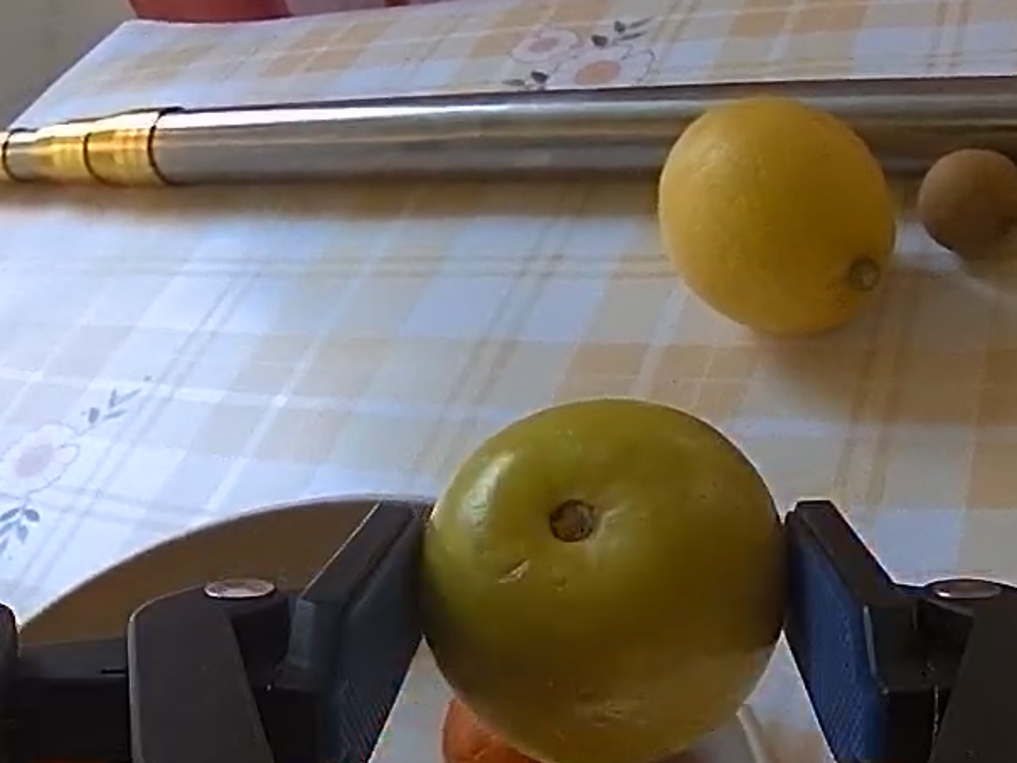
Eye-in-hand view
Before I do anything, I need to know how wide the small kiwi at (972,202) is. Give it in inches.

1.1 in

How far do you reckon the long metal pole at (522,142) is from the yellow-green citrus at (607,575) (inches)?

Looks like 10.7 in.

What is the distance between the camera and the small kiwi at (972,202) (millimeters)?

312 mm.

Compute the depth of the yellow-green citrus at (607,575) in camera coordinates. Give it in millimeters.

128 mm, roughly.

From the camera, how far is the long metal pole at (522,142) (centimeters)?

The depth is 39.0 cm.

